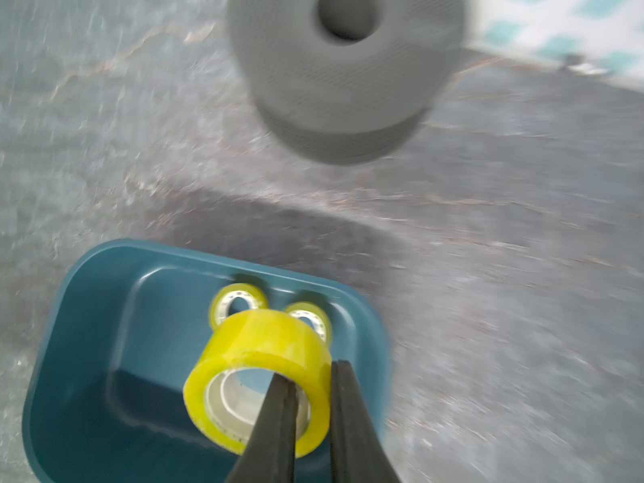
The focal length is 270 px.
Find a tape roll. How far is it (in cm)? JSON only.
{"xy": [261, 339], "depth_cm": 8.2}
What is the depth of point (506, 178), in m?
0.264
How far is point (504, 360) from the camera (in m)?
0.241
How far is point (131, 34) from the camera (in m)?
0.306
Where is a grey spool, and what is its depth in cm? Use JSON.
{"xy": [347, 66], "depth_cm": 21.4}
